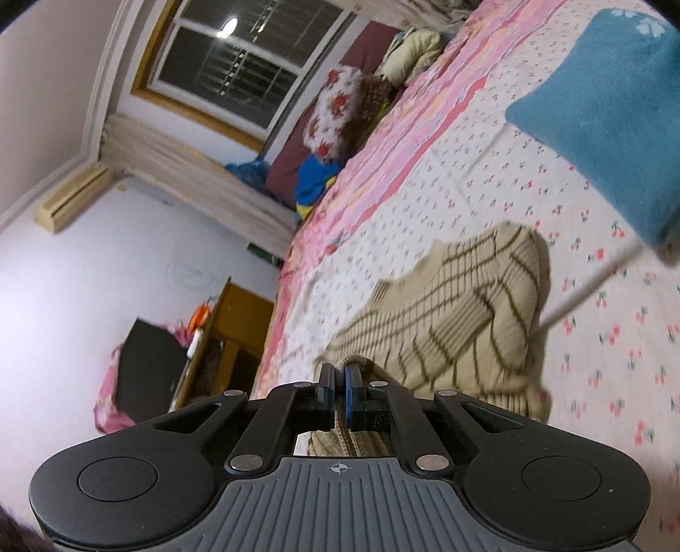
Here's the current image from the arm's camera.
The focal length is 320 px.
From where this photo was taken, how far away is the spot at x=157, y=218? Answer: 227.3 cm.
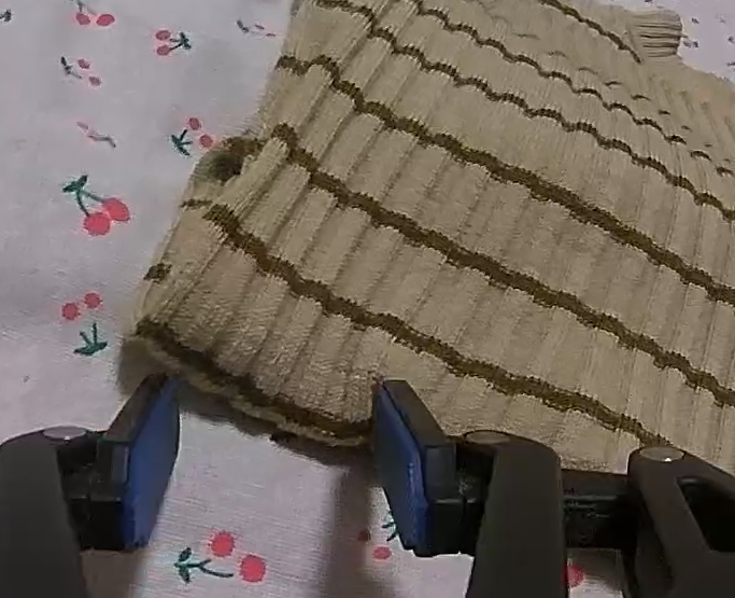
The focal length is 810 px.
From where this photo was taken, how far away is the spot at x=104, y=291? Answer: 18.0 cm.
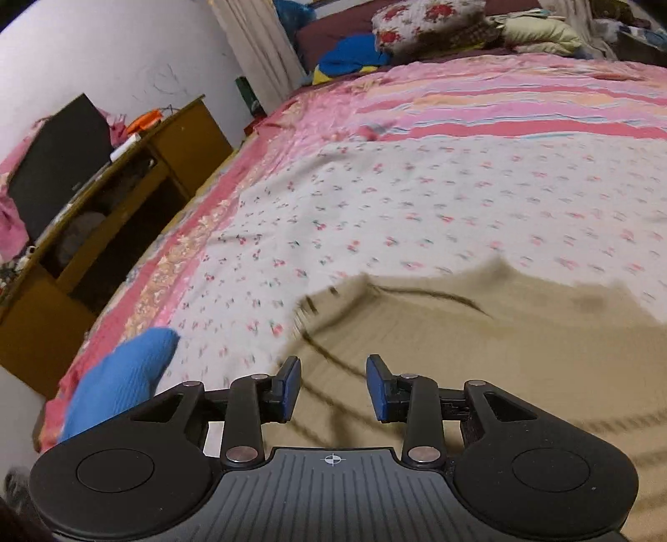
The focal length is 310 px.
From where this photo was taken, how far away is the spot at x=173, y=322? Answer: 41.9 cm.
